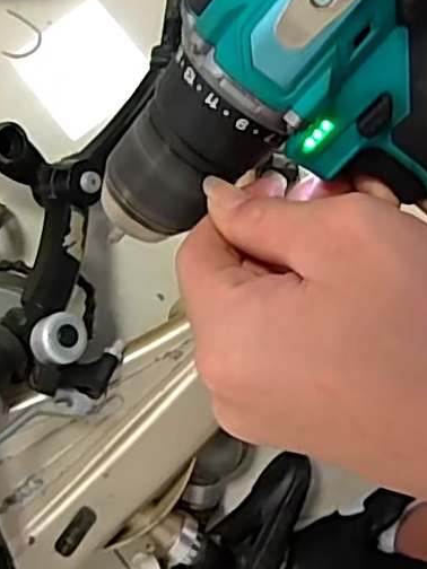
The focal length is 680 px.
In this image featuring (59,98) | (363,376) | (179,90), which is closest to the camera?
(363,376)

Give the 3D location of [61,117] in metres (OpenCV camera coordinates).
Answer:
(-0.148, -0.162, 0.636)

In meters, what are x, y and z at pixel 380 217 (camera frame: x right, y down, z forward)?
(0.042, -0.018, 0.173)

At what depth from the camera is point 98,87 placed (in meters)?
0.630

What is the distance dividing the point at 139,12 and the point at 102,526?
44.7cm

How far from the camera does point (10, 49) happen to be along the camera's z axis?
0.640 m

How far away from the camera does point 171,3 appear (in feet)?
2.010

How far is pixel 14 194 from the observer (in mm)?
642

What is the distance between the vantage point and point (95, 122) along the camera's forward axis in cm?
63.0

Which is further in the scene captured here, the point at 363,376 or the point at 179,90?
the point at 179,90

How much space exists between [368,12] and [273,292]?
0.081 meters

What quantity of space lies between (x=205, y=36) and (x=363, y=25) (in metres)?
0.045

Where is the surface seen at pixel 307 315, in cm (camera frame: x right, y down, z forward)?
(2.2, 0.6, 16.7)

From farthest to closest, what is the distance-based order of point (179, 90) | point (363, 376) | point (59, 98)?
1. point (59, 98)
2. point (179, 90)
3. point (363, 376)

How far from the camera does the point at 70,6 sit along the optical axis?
63.6 cm

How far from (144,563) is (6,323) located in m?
0.218

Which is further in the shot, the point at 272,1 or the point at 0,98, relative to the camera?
the point at 0,98

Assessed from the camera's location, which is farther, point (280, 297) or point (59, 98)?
point (59, 98)

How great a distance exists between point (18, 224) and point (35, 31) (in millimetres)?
193

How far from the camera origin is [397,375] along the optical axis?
0.525 feet

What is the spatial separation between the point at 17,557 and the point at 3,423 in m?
0.087

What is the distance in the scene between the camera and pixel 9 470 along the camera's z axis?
0.515m

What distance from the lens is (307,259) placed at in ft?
0.591
